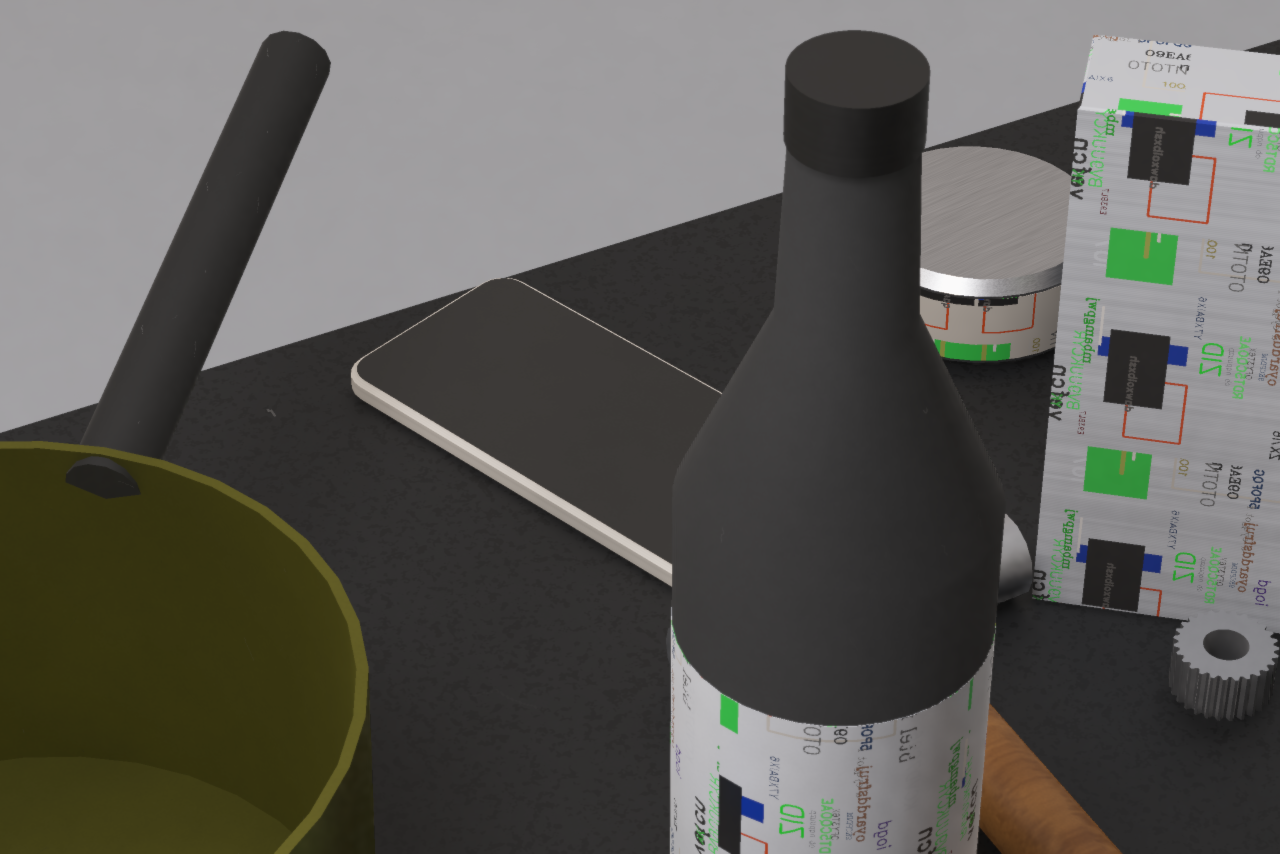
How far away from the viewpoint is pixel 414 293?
2362 millimetres

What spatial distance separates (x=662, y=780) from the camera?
0.958m

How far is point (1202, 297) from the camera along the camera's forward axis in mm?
937

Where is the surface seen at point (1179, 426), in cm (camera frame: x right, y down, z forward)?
(15.5, 0.0, 96.6)

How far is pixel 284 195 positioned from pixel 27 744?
5.000ft

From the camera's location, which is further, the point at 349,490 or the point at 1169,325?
the point at 349,490

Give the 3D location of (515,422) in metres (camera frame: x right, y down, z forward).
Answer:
(-0.040, -0.001, 1.073)

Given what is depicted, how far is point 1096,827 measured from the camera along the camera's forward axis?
35.88 inches

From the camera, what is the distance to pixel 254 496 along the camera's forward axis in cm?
105.7

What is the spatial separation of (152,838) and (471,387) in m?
0.214

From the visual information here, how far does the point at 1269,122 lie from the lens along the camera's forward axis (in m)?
0.901

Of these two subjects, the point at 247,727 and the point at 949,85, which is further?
the point at 949,85

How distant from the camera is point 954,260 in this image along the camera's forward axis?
3.595ft

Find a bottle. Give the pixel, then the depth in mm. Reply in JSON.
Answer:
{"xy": [837, 516], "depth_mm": 731}

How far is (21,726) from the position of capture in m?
0.953

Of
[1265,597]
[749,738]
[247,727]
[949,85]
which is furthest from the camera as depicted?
[949,85]

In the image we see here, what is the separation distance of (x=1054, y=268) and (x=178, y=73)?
1.586m

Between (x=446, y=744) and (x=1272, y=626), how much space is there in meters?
0.249
